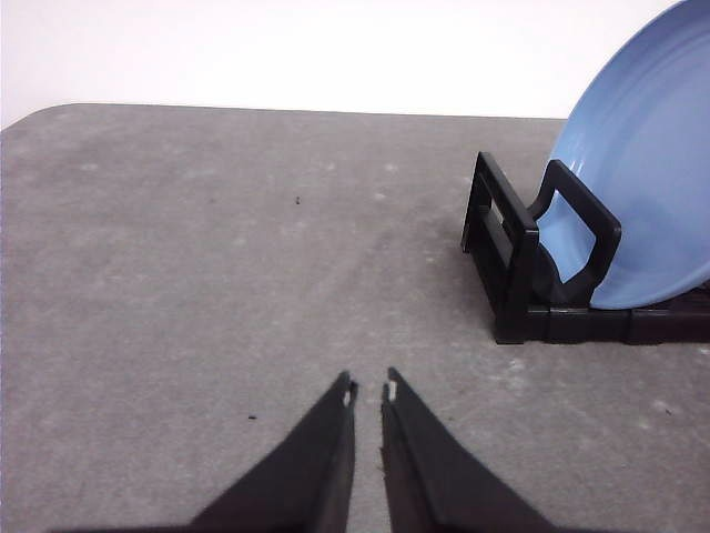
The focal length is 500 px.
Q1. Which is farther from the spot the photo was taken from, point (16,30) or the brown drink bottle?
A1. No brown drink bottle in this image.

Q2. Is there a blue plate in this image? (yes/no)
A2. Yes.

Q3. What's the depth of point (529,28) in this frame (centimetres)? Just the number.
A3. 65.6

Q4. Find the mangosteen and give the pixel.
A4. Can't see any mangosteen.

